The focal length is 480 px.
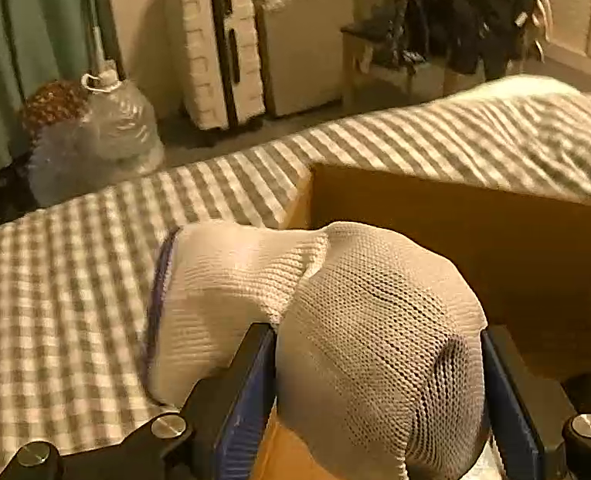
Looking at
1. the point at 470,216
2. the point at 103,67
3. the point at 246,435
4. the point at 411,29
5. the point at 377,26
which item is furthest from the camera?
the point at 103,67

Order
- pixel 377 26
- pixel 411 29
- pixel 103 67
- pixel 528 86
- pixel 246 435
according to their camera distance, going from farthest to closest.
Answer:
1. pixel 103 67
2. pixel 377 26
3. pixel 411 29
4. pixel 528 86
5. pixel 246 435

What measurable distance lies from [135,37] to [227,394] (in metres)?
2.128

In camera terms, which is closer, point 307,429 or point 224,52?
point 307,429

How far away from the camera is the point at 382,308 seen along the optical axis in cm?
10.0

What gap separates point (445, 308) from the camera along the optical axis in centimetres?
9.9

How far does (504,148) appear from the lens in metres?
0.434

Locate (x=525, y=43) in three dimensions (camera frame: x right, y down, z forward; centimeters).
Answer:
(68.3, -59.7, 122.8)

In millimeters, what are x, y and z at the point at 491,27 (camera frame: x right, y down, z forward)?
(524, -585, 1130)

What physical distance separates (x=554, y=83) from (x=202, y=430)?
0.849 metres

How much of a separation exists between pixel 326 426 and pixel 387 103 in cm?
196.3

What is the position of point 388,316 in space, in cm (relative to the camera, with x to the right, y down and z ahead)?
(1.9, 1.6, 9.8)

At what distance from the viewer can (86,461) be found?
7.5cm

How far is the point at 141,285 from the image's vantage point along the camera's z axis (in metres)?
0.351

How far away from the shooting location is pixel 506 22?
3.652ft

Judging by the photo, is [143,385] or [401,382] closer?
[401,382]

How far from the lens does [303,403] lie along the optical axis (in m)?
0.104

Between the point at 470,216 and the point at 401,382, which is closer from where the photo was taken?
the point at 401,382

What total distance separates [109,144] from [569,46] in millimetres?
2521

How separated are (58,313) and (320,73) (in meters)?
1.777

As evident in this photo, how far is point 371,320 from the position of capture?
9.9 cm

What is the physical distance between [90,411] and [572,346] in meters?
0.311

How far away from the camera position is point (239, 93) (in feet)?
5.886
